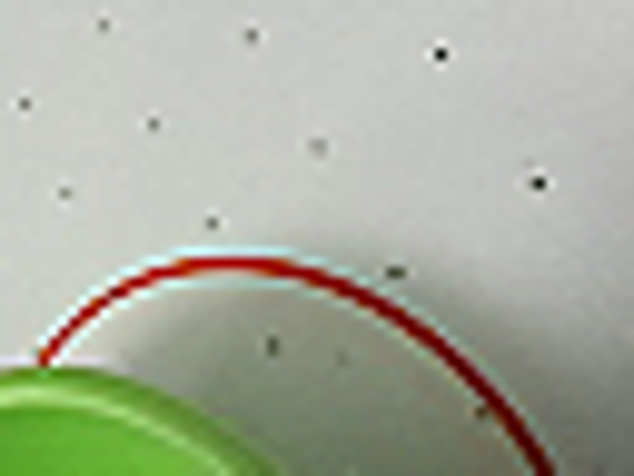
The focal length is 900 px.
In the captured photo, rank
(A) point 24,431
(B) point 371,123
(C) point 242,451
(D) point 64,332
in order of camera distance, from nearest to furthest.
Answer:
(C) point 242,451 → (A) point 24,431 → (B) point 371,123 → (D) point 64,332

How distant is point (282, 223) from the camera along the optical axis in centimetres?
16.0

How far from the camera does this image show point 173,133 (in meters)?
0.171

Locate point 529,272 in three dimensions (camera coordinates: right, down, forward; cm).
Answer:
(3.1, 0.5, 14.2)

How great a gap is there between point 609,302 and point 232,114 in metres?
0.070

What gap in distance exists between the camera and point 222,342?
16.5 cm

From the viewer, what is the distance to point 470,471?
14.5 centimetres

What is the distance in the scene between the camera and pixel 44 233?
185 mm

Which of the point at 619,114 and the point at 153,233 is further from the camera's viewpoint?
the point at 153,233

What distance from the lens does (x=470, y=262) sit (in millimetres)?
146

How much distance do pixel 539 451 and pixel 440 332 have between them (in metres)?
0.022

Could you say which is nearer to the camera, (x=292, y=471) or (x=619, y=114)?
(x=619, y=114)

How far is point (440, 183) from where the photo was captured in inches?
5.82

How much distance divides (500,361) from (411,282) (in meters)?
0.018

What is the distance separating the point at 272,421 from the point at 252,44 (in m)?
0.068

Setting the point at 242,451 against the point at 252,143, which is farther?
the point at 252,143

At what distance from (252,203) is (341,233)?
0.060 ft

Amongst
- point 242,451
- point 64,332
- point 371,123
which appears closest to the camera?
point 242,451

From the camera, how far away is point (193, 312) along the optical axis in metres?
0.168

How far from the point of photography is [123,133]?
0.176 m

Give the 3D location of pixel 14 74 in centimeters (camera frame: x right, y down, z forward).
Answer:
(-6.7, -3.7, 19.0)

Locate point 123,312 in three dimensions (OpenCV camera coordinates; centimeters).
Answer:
(-3.8, 1.5, 17.5)
